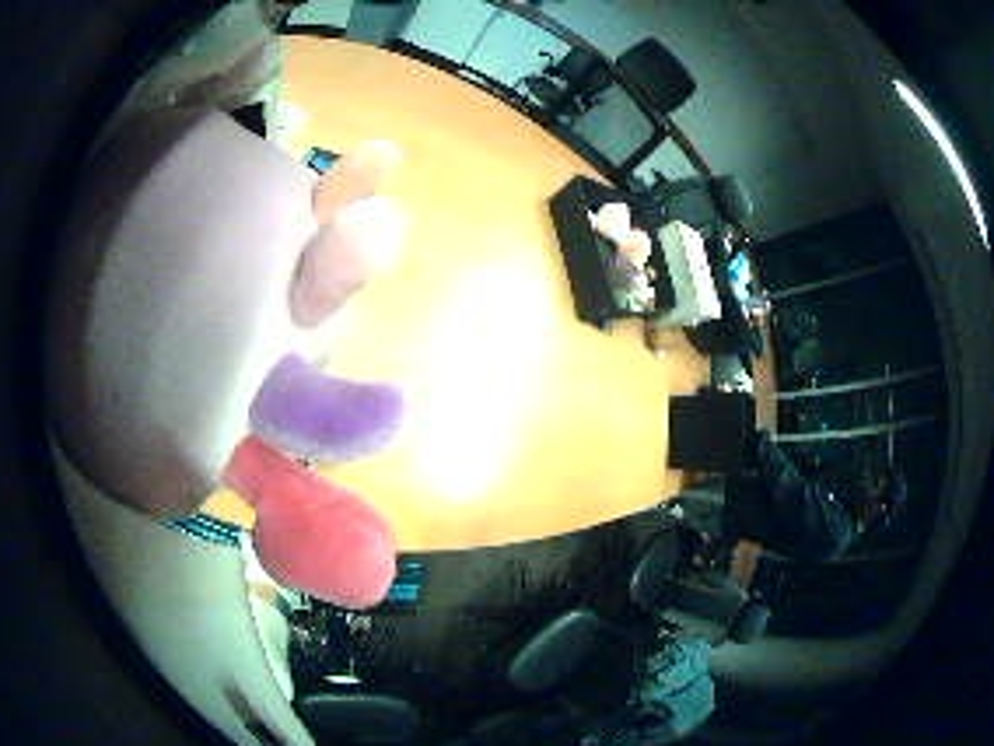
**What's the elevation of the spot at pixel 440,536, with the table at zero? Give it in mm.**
0 mm.

